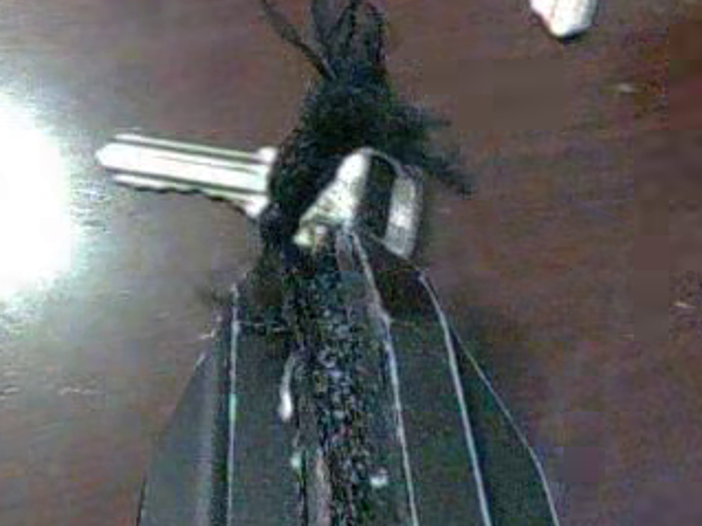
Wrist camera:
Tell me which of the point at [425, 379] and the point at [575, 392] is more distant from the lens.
The point at [575, 392]
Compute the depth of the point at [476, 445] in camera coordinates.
Around 0.079 meters
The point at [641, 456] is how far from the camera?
Around 0.126 meters
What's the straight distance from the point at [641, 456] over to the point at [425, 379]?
Around 0.053 meters
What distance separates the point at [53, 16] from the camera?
Around 0.143 meters
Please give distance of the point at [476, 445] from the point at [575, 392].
Around 0.052 meters
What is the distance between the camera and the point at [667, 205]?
Around 0.137 meters
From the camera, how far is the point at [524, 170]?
Around 0.137 meters
